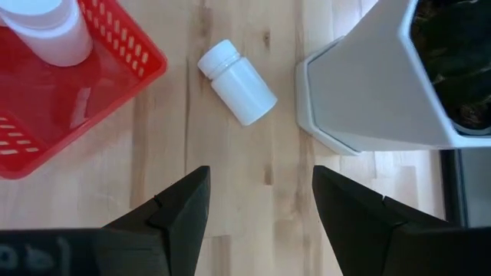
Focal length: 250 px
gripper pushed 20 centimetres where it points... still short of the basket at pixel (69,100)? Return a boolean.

False

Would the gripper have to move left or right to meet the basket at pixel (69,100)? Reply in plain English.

To center on the basket at pixel (69,100), the arm must translate left.

